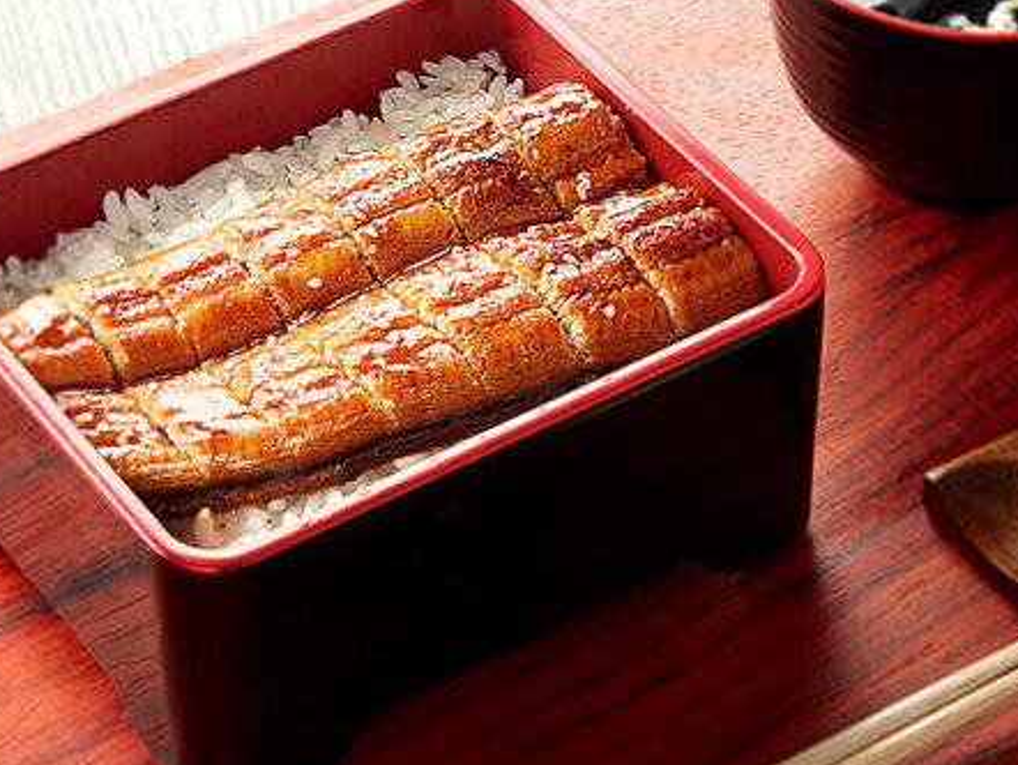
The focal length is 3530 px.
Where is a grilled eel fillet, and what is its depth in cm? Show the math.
Location: (431, 351)
Edges: (107, 455), (742, 240)
Size in pixels = √((742 - 107)² + (455 - 240)²) = 670 px
True size ≈ 12.5 cm
Distance from the camera = focal length × true size / size in pixels = 3530 × 12.5 / 670 = 65.9 cm
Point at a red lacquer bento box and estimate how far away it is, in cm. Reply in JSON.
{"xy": [408, 533], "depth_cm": 63.2}
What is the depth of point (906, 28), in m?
0.702
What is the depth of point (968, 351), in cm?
73.5
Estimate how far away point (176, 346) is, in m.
0.659
